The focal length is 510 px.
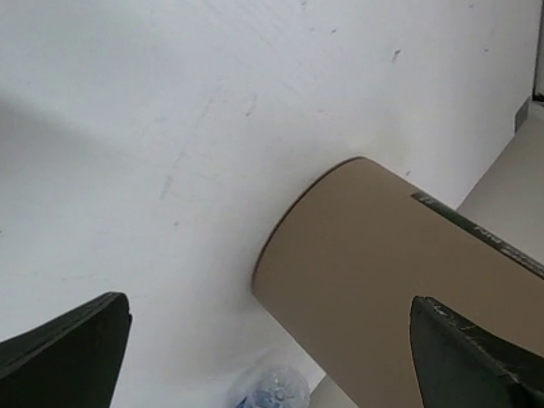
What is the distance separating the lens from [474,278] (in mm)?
326

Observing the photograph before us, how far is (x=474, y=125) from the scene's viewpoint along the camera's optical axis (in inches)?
24.53

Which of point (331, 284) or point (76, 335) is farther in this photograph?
point (331, 284)

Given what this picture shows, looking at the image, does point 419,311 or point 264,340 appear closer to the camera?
point 419,311

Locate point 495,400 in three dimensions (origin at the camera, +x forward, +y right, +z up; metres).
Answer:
(0.084, 0.039, -0.034)

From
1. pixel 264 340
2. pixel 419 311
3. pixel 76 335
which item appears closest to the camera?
pixel 76 335

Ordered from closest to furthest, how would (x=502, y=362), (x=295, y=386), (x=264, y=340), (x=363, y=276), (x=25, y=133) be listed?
(x=502, y=362) → (x=25, y=133) → (x=363, y=276) → (x=264, y=340) → (x=295, y=386)

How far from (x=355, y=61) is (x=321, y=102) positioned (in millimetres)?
34

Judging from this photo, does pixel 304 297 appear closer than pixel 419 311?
No

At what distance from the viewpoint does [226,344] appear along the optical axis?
0.458 metres

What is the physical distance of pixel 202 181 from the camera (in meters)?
0.280

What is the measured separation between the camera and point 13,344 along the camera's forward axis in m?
0.102

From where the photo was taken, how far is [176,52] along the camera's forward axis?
0.215 metres

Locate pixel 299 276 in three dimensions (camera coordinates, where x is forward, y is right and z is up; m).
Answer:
(0.373, 0.020, -0.054)

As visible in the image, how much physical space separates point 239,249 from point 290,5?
0.173m

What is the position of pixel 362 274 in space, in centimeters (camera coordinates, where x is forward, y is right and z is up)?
(35.0, 6.3, -4.9)

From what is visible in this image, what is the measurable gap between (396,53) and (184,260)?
0.665 ft

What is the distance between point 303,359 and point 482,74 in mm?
440

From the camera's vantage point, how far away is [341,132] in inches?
14.56

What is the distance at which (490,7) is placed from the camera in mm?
431

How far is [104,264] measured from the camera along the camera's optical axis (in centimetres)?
26.1

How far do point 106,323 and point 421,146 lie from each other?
17.50 inches

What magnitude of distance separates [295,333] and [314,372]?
19.04 inches
